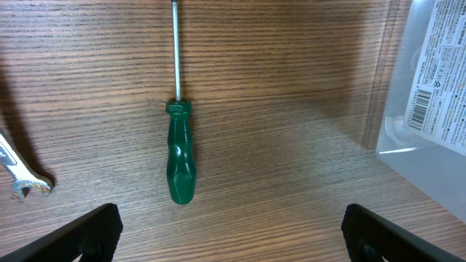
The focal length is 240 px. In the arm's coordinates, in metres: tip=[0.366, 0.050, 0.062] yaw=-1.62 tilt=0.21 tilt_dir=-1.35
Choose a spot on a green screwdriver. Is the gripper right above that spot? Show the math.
Green screwdriver: at (180, 164)
Going straight down, the gripper lands at: (210, 138)
Offset right in the picture ~ -0.022 m
Offset up in the picture ~ -0.008 m
Picture right, in the arm's axes = (cos(yaw), sin(yaw)) = (cos(-1.62), sin(-1.62)) = (-0.049, -0.999)
Picture up, in the arm's axes = (-sin(yaw), cos(yaw)) = (0.999, -0.049)
Move = offset right * picture right + offset up * picture up = -0.022 * (-0.049, -0.999) + (-0.008) * (0.999, -0.049) = (-0.007, 0.022) m
Goal = tip + move = (0.366, 0.050) + (-0.007, 0.022) = (0.359, 0.072) m
Length of the move = sqrt((-0.007)**2 + 0.022**2) = 0.023 m
Lined up (within 0.02 m)? 0.023 >= 0.02, so no
